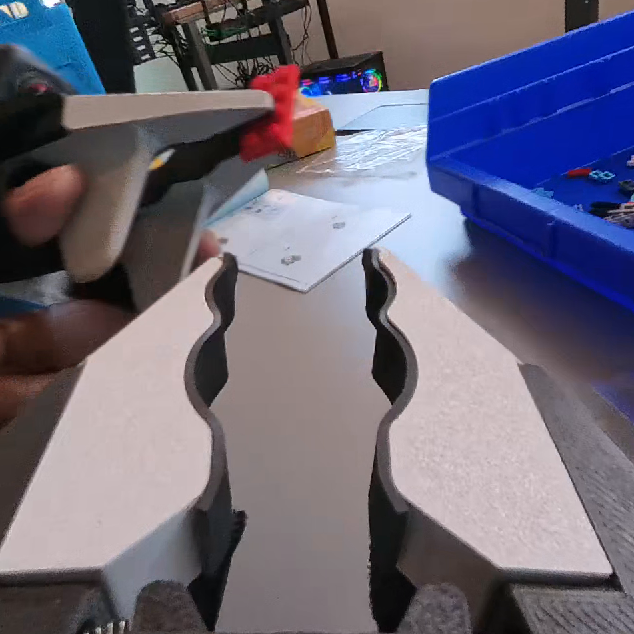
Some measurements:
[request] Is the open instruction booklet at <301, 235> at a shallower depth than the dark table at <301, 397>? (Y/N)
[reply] N
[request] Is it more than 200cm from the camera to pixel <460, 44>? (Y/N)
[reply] Y
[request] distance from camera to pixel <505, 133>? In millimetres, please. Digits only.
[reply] 402
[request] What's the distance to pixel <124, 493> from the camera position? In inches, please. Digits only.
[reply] 2.8
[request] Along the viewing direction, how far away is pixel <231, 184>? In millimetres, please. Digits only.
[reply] 187
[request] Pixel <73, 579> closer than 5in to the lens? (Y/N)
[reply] Y
